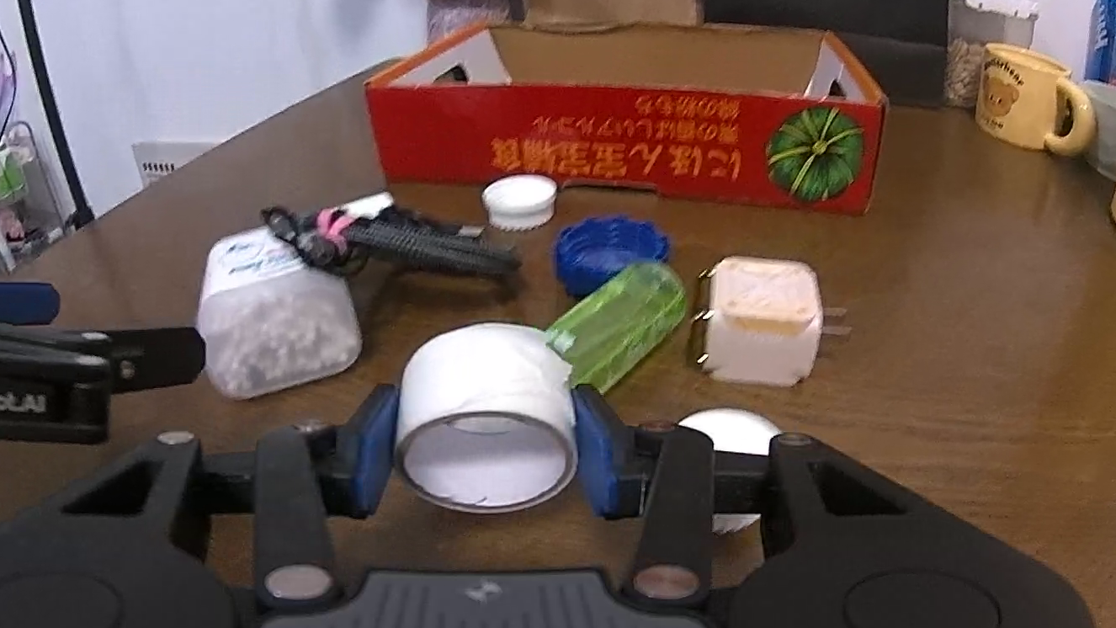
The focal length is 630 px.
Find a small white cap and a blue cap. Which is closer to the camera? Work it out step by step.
Small white cap: at (520, 202), depth ≈ 34.5 cm
Blue cap: at (610, 250), depth ≈ 28.5 cm
Comparison: 28.5 < 34.5
Answer: blue cap
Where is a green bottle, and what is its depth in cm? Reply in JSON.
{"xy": [618, 323], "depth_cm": 21.8}
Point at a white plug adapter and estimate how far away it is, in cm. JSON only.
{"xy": [760, 330], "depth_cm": 20.9}
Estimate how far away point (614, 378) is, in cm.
21.5
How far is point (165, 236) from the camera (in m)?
0.399
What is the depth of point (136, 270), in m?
0.357
